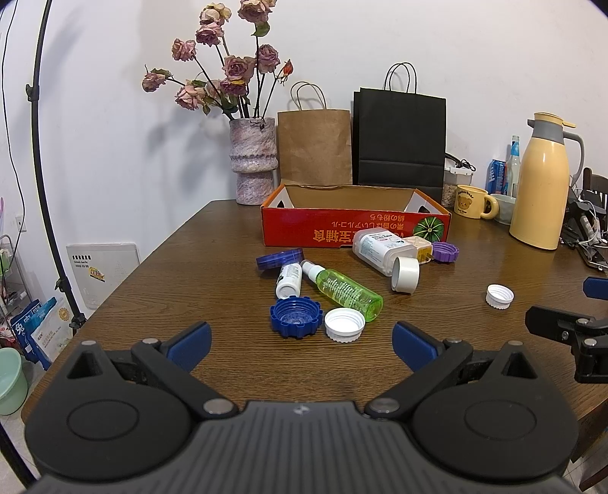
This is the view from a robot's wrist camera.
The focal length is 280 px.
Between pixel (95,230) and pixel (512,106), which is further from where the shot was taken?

Pixel (95,230)

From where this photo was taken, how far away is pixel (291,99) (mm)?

746 mm

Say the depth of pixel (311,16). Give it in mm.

629 mm

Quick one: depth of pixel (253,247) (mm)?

496 mm

